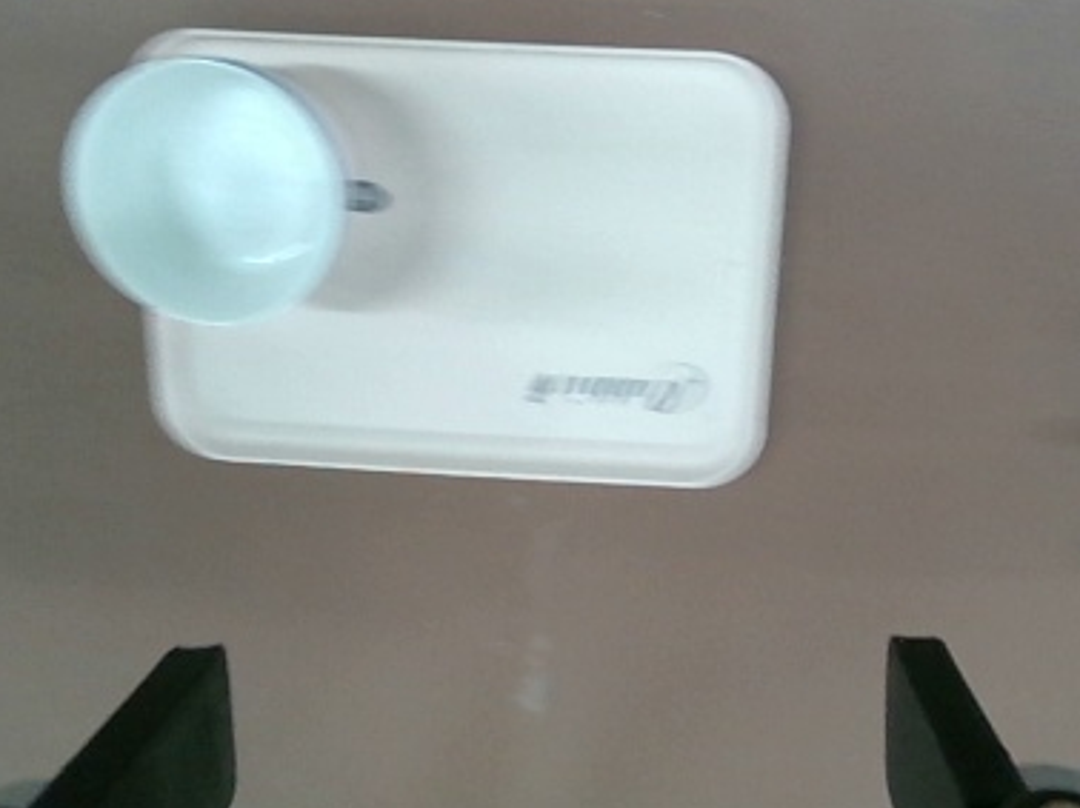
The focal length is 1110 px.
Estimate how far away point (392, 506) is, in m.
0.589
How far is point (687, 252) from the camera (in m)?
0.542
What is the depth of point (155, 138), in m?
0.509
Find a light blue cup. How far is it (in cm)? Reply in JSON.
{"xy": [204, 175], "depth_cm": 52.3}
